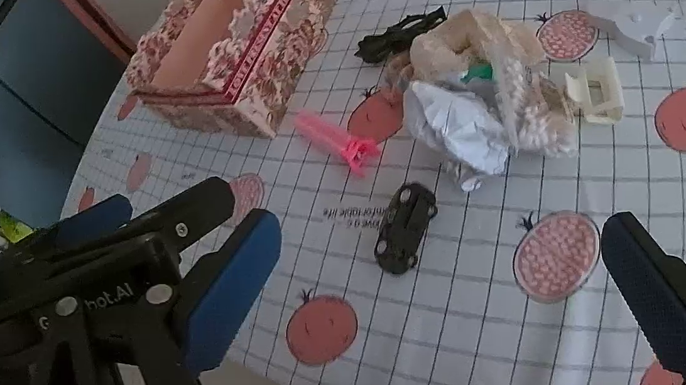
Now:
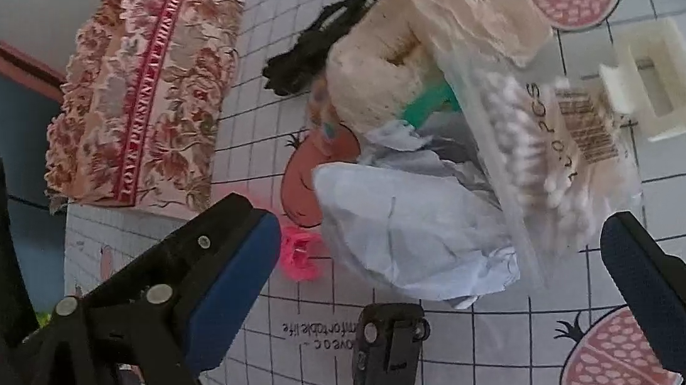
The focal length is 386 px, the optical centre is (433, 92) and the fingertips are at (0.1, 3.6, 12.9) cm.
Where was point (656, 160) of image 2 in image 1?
[591, 135]
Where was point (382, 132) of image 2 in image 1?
[445, 77]
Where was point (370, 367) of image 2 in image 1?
[396, 222]
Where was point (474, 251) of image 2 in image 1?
[485, 140]
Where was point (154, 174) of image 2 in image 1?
[254, 88]
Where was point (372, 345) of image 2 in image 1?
[403, 204]
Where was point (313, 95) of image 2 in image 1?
[390, 66]
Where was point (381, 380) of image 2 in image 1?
[400, 234]
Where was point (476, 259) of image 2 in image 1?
[485, 144]
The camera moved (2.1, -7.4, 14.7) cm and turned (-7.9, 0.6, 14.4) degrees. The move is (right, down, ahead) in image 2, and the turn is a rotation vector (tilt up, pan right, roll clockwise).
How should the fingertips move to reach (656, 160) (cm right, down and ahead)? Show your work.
Match in image 1: (591, 135)
Lens distortion: large, but it mostly cancels out here
Without the rotation = (591, 135) rotated by (7.9, -0.6, -14.4) degrees = (586, 42)
Shift in y = 42 - 160 = -118 px
Pixels from centre = 42 - 92 = -50 px
Depth = (focal length × move down - pixels from centre × move ahead) / shift = (386 × (-7.4) - (-50) × 14.7) / (-118) = (-2856.4 - (-735)) / (-118) = -2121.4 / (-118) = 18.0 cm
Right of the camera ≈ 12.0 cm
Down from the camera ≈ 3.7 cm
From the fingertips = (right, down, depth) - fingertips = (12.0, 3.7, 18.0) - (0.1, 3.6, 12.9) = (11.9, 0.1, 5.1) cm
Between the fingers? no
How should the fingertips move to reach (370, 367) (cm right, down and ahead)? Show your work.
Match in image 1: (396, 222)
Lens distortion: too large to triangulate
Depth by eye ≈ 15.5 cm
Right of the camera ≈ -3.1 cm
Down from the camera ≈ 13.8 cm
From the fingertips = (right, down, depth) - fingertips = (-3.1, 13.8, 15.5) - (0.1, 3.6, 12.9) = (-3.2, 10.2, 2.6) cm
Between the fingers? no
